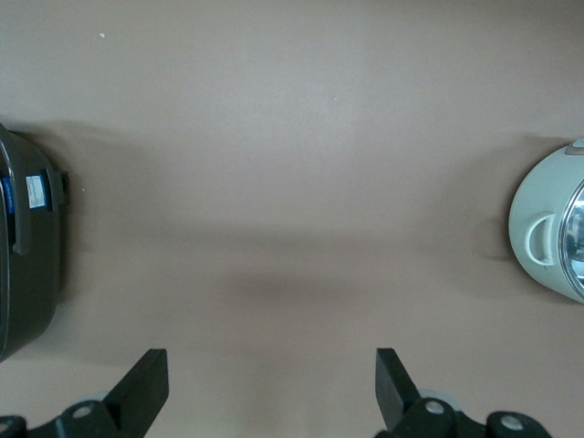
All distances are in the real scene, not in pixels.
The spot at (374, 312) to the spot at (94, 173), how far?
20.7 in
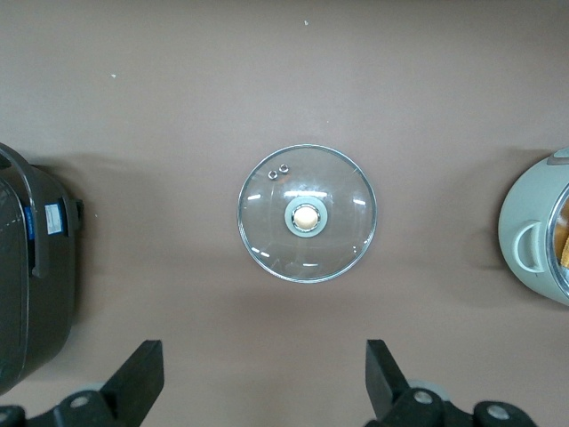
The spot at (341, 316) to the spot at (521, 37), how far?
21.6 in
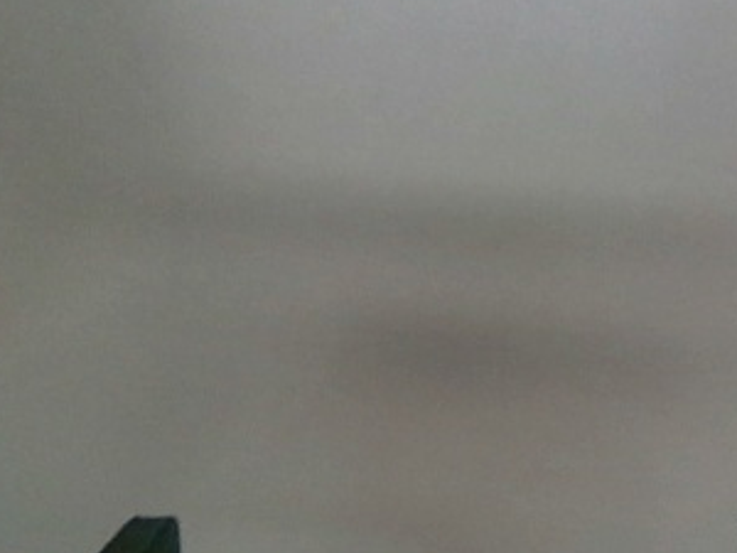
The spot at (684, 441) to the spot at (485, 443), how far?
5.1 in
